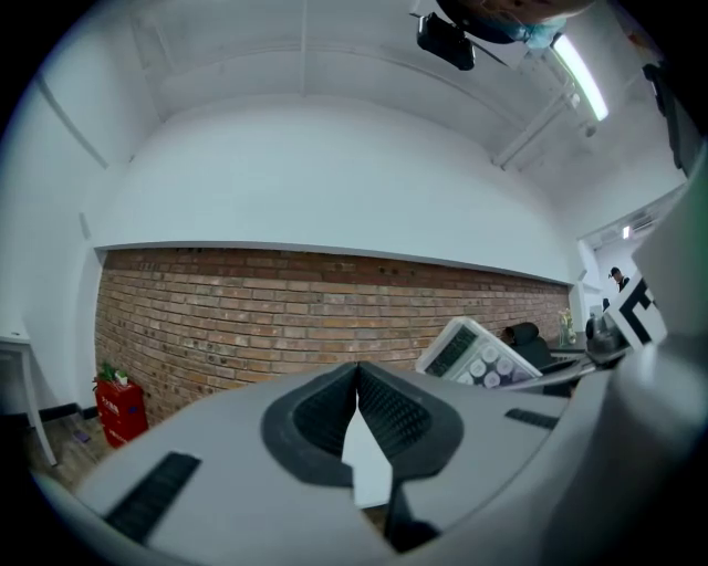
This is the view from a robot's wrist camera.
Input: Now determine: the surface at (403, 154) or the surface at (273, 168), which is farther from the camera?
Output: The surface at (403, 154).
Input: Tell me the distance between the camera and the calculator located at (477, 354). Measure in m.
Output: Around 0.143 m.
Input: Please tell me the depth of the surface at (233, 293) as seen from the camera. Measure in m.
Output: Around 0.733 m.
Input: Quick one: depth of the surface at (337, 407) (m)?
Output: Around 0.084 m.
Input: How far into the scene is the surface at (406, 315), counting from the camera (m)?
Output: Around 0.874 m.
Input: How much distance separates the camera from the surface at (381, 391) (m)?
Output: Around 0.082 m.
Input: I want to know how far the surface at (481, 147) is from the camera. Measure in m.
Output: Around 1.356 m.
